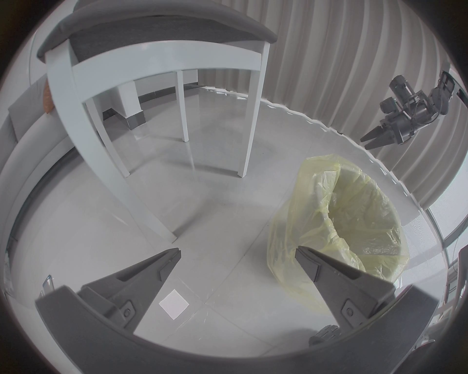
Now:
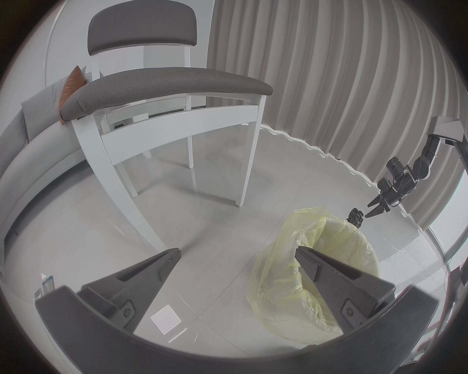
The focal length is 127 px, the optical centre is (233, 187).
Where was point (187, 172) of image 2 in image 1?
[182, 146]
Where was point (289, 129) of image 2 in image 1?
[288, 102]
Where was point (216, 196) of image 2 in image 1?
[215, 168]
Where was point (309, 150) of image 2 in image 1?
[311, 124]
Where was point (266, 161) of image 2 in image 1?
[267, 132]
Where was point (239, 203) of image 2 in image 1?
[242, 174]
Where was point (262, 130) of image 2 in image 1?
[260, 103]
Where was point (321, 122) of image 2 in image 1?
[322, 94]
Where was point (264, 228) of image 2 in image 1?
[271, 199]
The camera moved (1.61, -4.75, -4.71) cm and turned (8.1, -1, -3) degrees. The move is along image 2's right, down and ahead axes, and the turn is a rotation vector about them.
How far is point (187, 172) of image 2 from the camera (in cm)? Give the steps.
Match in image 1: (182, 146)
Lens distortion: small
Corrected for the turn = (182, 146) rotated by (-8.1, 1, 3) degrees = (188, 163)
Disparity in y = 163 − 172 = -9 px, too small to triangulate
Depth by eye ≈ 62.9 cm
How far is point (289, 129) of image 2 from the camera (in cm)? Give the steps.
Match in image 1: (288, 102)
Lens distortion: too large to triangulate
Depth by eye ≈ 114.0 cm
